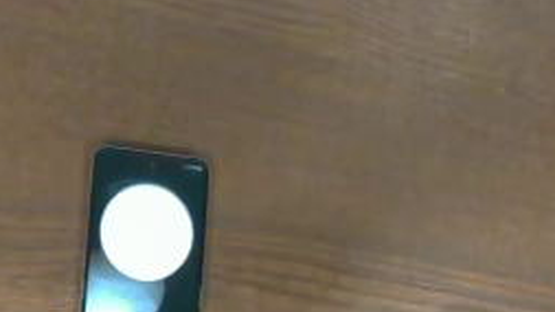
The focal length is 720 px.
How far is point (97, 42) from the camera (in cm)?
42.4
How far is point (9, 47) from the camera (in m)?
0.408
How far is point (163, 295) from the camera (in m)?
0.419
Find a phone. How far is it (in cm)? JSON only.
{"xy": [148, 214], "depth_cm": 41.9}
